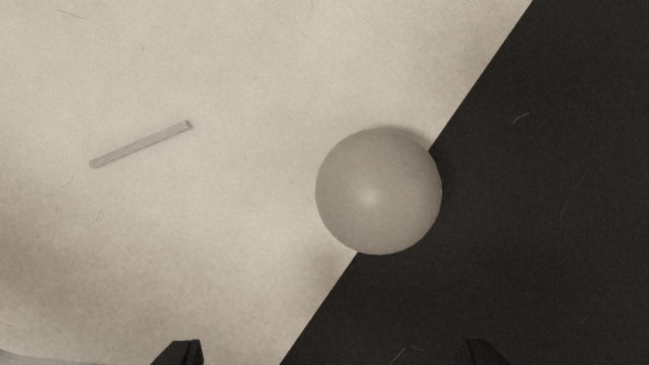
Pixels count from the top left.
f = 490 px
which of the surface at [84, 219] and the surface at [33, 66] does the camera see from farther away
The surface at [84, 219]
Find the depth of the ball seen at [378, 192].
144 mm
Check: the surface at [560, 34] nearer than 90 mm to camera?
No
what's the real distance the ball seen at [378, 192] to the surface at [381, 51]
51 mm
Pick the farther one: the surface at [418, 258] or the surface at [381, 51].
The surface at [418, 258]
